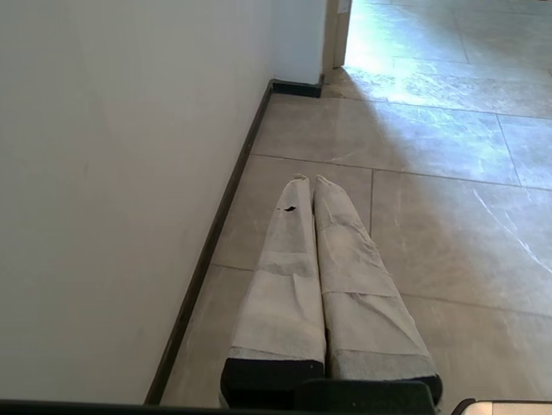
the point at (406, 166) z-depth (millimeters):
1154
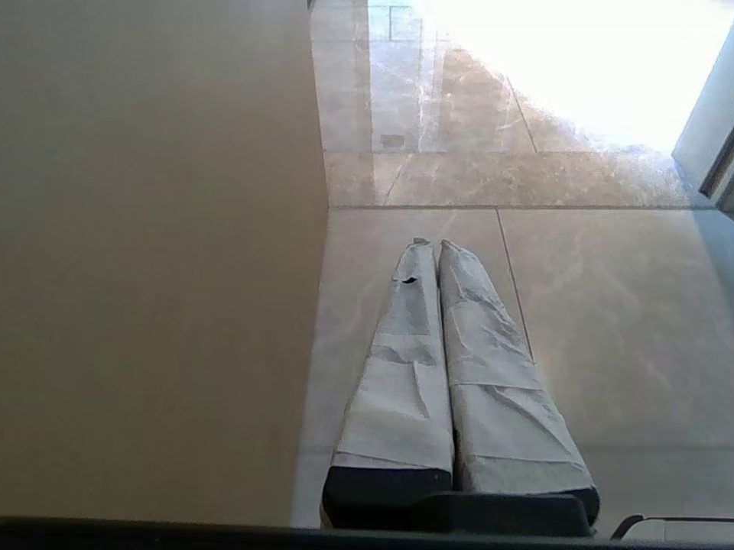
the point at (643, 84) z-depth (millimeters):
1650
